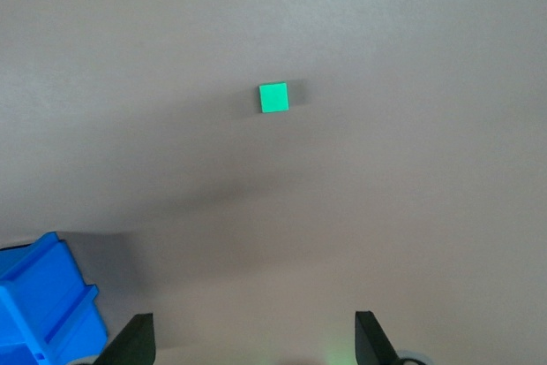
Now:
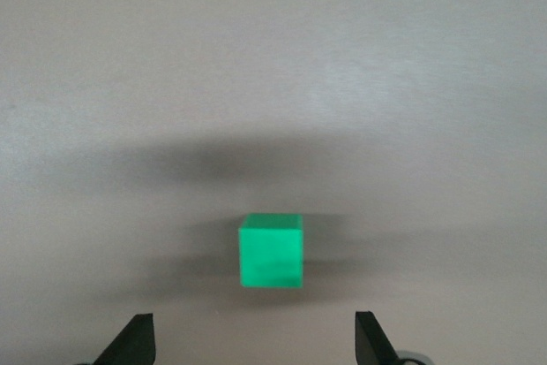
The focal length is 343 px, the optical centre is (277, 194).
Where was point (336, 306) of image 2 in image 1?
[309, 124]
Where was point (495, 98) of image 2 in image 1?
[370, 12]
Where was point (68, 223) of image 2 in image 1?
[176, 98]
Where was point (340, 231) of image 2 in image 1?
[306, 86]
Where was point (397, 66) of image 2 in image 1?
[324, 2]
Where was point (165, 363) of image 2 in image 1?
[230, 166]
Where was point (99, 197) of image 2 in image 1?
[191, 83]
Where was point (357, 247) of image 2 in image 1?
[315, 93]
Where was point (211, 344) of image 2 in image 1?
[251, 152]
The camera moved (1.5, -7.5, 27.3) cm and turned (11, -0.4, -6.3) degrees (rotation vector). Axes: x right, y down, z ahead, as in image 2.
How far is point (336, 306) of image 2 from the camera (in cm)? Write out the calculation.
Match in image 1: (309, 124)
Lens distortion: small
Without the rotation = (309, 124) rotated by (-11, 0.4, 6.3) degrees = (315, 195)
Disparity in y = 195 - 306 = -111 px
Pixels from centre = 195 - 194 = 1 px
Depth = (focal length * move down - pixels from centre * move ahead) / disparity = (343 * (-7.5) - 1 * 27.3) / (-111) = (-2572.5 - 27.3) / (-111) = -2599.8 / (-111) = 23.4 cm
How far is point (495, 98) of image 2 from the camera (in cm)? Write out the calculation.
Match in image 1: (370, 12)
Lens distortion: small
Without the rotation = (370, 12) rotated by (-11, 0.4, 6.3) degrees = (380, 99)
Disparity in x = 380 - 495 = -115 px
Pixels from centre = 380 - 277 = 103 px
Depth = (focal length * move right - pixels from centre * move ahead) / disparity = (343 * 1.5 - 103 * 27.3) / (-115) = (514.5 - 2811.9) / (-115) = -2297.4 / (-115) = 20.0 cm
